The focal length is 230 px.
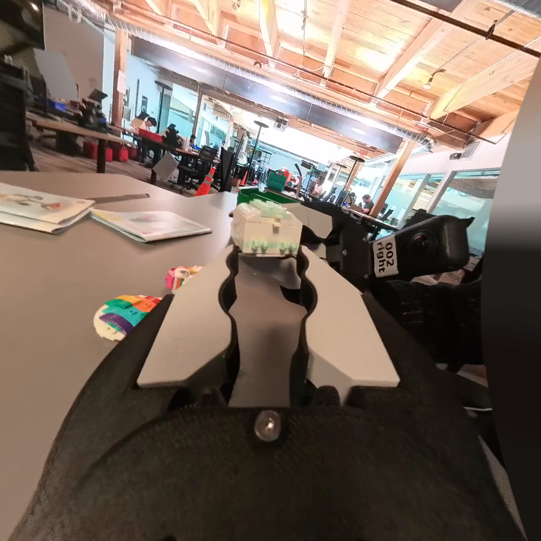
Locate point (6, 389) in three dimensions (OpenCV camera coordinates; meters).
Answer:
(-0.150, 0.068, 0.129)

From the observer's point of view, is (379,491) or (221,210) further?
(221,210)

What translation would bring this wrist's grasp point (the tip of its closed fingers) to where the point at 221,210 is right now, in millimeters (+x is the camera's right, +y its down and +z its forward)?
(-155, -175, 565)

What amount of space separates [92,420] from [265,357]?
17.3 centimetres

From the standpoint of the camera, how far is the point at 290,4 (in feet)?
12.26

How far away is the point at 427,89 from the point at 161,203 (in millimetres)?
6107

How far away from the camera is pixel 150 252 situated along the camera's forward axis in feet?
1.07

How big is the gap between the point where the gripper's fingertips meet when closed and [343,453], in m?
0.12

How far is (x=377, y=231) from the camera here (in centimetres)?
460.1

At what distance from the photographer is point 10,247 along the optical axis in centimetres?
23.6

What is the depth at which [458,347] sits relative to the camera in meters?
0.32

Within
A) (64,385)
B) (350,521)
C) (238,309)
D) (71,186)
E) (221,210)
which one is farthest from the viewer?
(221,210)

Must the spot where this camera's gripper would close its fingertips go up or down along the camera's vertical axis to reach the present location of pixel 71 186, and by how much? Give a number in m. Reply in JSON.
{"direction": "up", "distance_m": 0.156}

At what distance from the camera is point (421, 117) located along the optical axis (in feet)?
15.97

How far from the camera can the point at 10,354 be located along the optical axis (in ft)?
0.48

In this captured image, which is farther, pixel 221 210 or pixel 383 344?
pixel 221 210

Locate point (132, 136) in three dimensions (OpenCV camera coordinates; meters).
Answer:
(-3.039, -2.946, 4.980)

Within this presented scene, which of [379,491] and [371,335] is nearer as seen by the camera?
[379,491]

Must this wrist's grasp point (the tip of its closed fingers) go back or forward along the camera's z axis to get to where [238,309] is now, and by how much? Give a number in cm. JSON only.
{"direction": "forward", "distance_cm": 11.9}

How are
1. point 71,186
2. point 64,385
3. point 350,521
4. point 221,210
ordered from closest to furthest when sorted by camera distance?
point 350,521 < point 64,385 < point 71,186 < point 221,210

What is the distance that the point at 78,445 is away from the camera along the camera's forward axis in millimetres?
50

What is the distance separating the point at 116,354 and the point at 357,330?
78 millimetres

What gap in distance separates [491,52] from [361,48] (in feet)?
6.58

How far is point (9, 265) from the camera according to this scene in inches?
8.42

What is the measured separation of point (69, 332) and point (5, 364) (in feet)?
0.12

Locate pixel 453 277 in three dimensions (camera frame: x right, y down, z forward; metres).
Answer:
(1.816, 0.074, 2.249)

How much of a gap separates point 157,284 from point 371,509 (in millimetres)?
270
